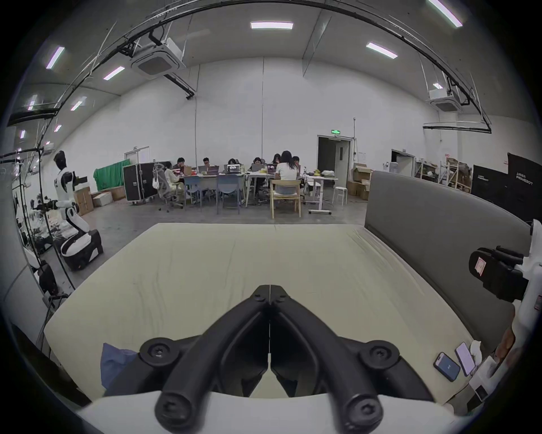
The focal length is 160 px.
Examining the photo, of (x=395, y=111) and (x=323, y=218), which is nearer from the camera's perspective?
(x=323, y=218)

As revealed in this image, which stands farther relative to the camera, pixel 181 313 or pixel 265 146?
pixel 265 146

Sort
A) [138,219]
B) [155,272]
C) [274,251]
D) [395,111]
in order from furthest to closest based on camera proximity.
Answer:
[395,111]
[138,219]
[274,251]
[155,272]

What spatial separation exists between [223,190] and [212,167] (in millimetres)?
1365

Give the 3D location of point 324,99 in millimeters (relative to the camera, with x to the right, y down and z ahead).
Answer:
(2055, -4564, 4888)

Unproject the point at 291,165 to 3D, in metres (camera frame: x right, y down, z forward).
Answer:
(0.366, -0.936, 2.756)

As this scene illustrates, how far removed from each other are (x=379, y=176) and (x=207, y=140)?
5.947 meters

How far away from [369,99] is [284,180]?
627.1cm

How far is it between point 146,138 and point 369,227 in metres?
8.152

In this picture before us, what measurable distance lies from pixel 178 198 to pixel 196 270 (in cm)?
381.5

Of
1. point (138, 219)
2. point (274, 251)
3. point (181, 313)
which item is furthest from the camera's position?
point (138, 219)

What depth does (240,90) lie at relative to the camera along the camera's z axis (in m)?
4.702

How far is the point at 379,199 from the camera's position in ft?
3.560

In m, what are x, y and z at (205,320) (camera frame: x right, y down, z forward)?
(-0.236, 0.372, 0.472)

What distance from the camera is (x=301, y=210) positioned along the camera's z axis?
11.599ft

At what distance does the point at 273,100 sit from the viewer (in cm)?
490.2

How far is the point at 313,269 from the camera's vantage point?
773 millimetres

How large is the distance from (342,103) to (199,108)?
563.5 centimetres

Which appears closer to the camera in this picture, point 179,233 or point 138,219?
point 179,233

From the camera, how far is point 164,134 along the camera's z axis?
509.2 centimetres

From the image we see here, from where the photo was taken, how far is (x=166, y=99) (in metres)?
4.535

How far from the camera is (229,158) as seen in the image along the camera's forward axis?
5.599 meters

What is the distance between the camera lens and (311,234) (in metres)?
1.174
